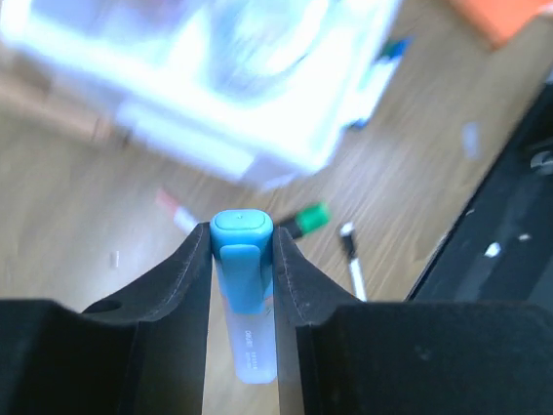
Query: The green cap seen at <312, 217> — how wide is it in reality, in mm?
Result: 26
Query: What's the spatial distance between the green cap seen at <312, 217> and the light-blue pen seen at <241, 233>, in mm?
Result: 302
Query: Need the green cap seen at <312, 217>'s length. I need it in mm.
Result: 38
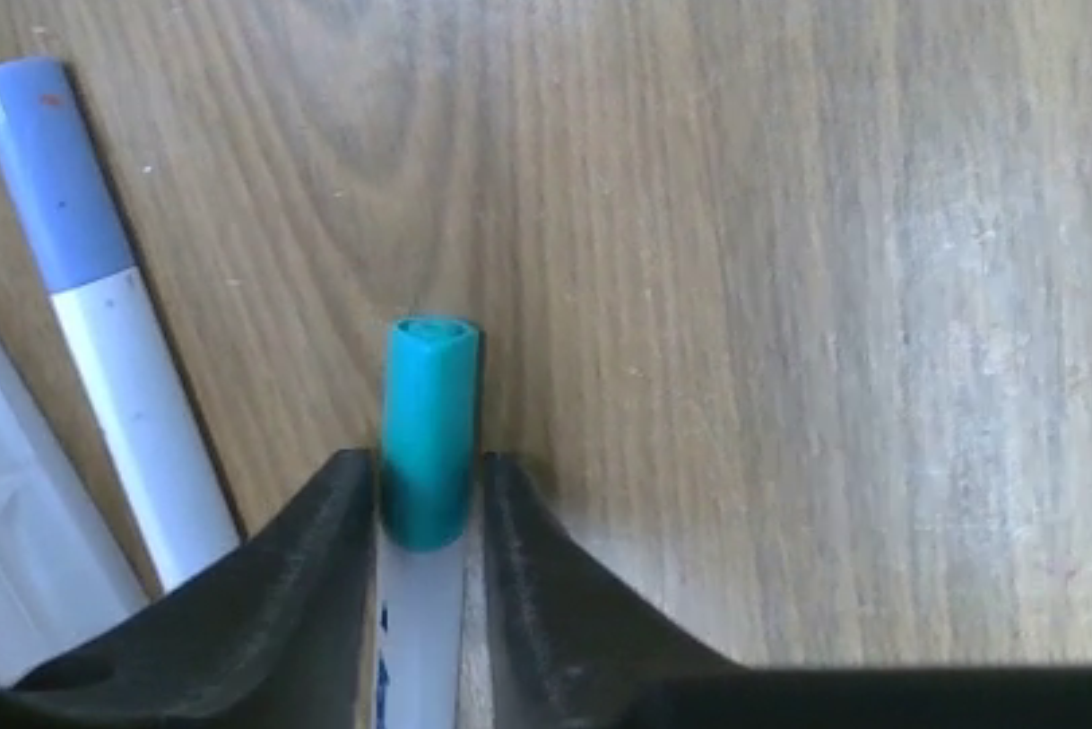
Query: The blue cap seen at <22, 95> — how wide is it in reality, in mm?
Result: 12
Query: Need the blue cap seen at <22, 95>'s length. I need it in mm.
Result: 30
